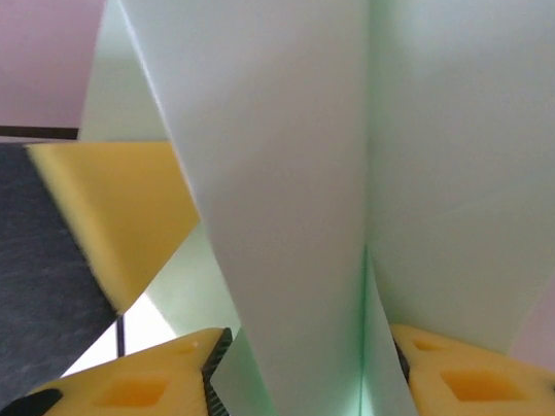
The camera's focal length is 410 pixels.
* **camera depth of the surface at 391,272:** 3.7in
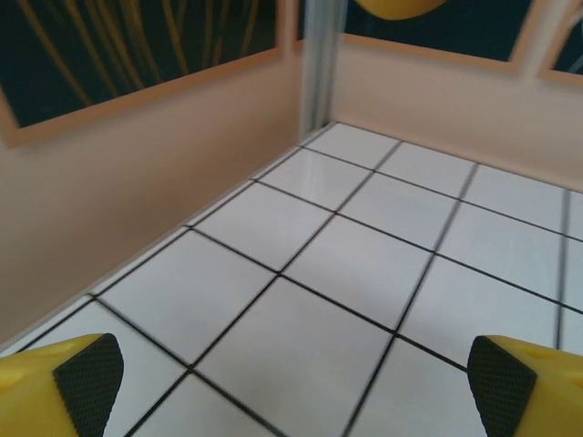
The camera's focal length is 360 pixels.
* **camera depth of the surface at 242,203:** 14.6in
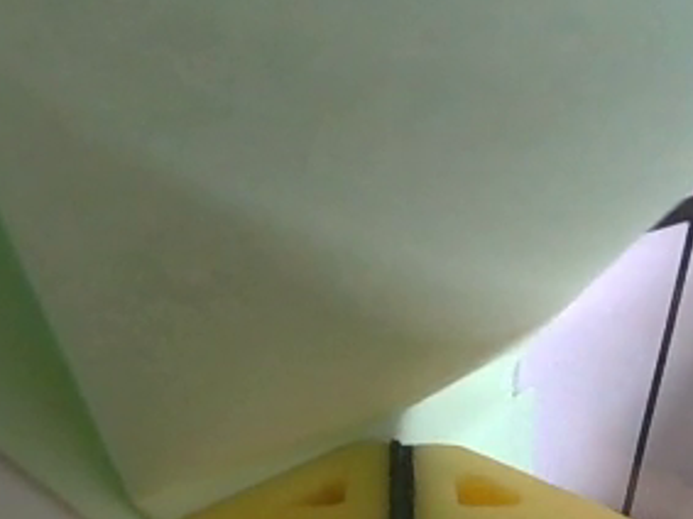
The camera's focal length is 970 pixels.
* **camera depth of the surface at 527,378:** 4.8in
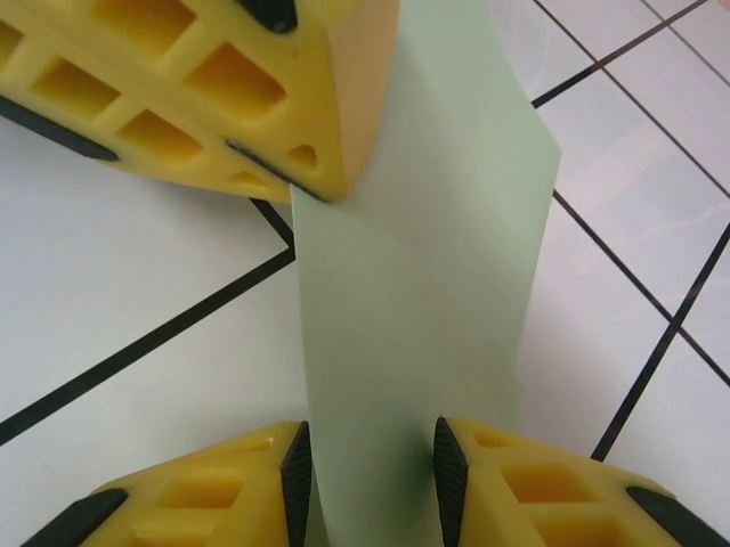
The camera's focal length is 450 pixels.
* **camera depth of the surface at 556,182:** 6.9in
